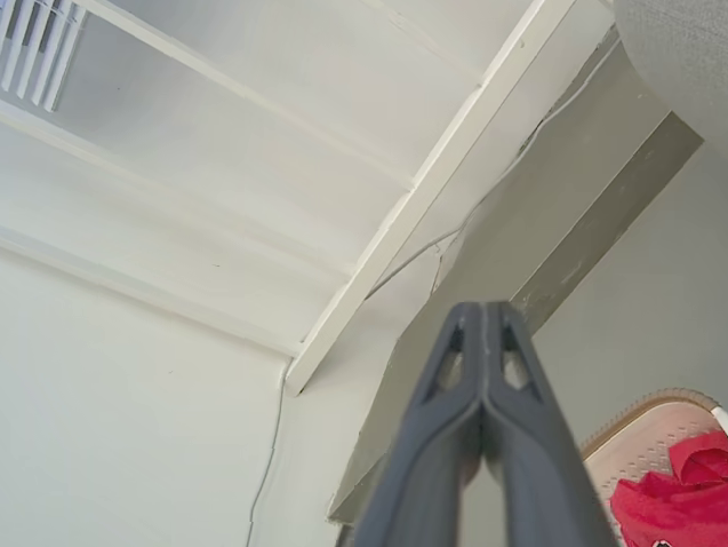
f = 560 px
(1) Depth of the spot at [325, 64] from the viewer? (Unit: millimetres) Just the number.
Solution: 1003
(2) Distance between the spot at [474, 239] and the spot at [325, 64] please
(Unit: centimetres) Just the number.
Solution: 40.7
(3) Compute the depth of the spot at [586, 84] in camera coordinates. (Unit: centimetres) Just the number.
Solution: 87.5
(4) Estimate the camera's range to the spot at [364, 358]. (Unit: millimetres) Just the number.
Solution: 1135
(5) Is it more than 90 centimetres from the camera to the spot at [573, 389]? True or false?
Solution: false
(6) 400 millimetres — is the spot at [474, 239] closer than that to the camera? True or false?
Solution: false
